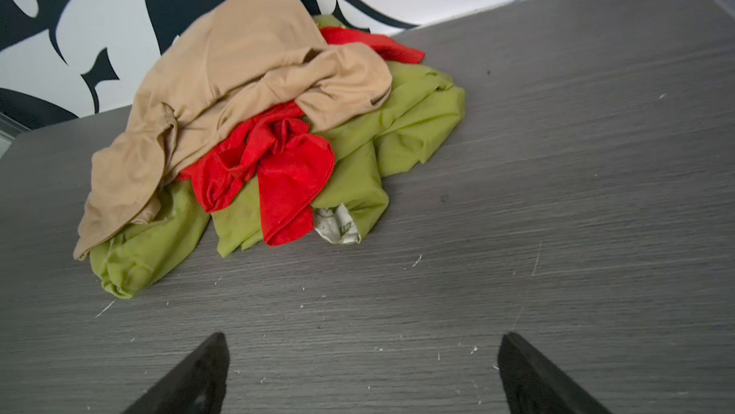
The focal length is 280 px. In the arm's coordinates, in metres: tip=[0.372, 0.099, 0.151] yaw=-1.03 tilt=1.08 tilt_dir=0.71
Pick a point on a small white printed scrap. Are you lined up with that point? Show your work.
Small white printed scrap: at (336, 228)
Where the gripper would land if lowered vertically: (421, 364)
Error right in the image ≈ -0.063 m
Error up in the image ≈ 0.101 m
Image right, in the arm's axes = (cos(yaw), sin(yaw)) = (cos(-1.03), sin(-1.03)) = (0.515, -0.857)
Image up, in the arm's axes = (-sin(yaw), cos(yaw)) = (0.857, 0.515)
Move = error right × image right + error up × image up = -0.063 × (0.515, -0.857) + 0.101 × (0.857, 0.515) = (0.054, 0.106) m
New position = tip + move = (0.372, 0.099) + (0.054, 0.106) = (0.426, 0.205) m
Length of the move = √(0.054² + 0.106²) = 0.119 m
Lined up (within 0.02 m)? 0.119 ≥ 0.02, so no
